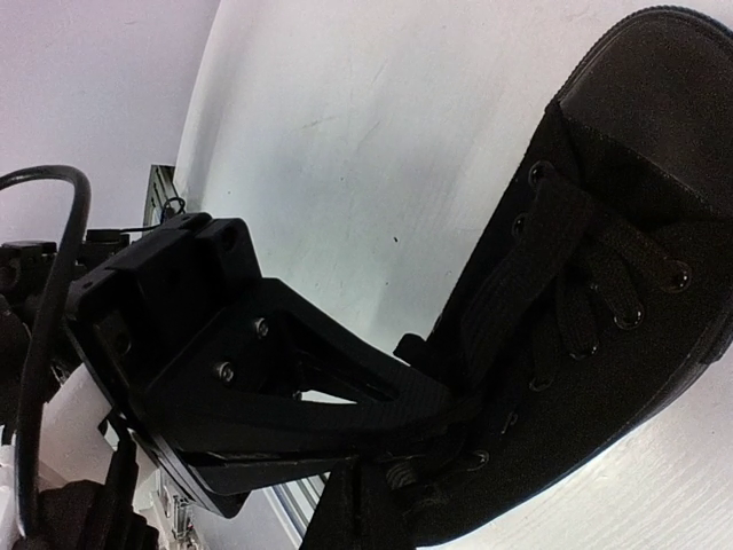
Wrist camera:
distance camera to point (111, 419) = 10.8 centimetres
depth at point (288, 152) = 29.1 centimetres
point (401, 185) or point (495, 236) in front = Point (495, 236)
